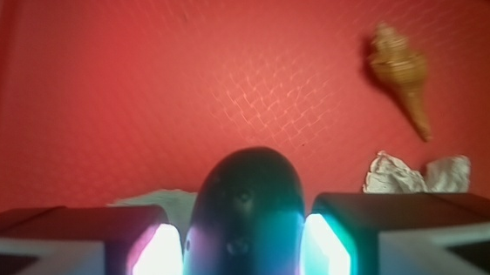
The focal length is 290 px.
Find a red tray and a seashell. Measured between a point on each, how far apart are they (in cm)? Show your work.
Red tray: at (161, 37), depth ≈ 19.4 cm
Seashell: at (398, 67), depth ≈ 16.6 cm
Difference across the image ≈ 14.8 cm
Depth difference = 19.4 - 16.6 = 2.8 cm
Total distance = √(difference across the image² + depth difference²) = √(14.8² + 2.8²) = 15.1 cm
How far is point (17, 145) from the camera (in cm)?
19.3
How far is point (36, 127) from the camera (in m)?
0.193
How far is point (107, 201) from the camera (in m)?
0.189
